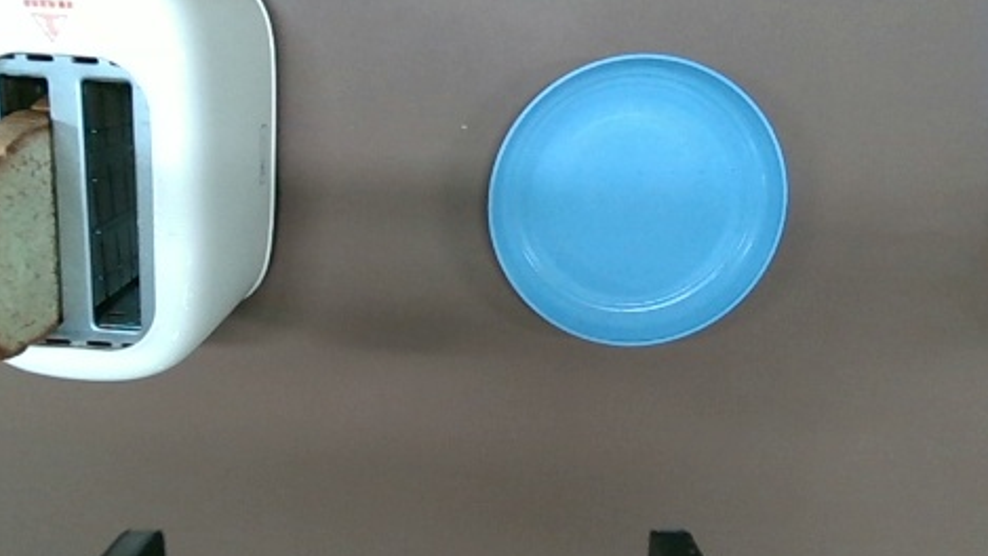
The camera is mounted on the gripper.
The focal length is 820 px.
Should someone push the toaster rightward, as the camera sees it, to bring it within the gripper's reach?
Yes.
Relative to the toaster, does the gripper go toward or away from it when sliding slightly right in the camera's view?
Away from.
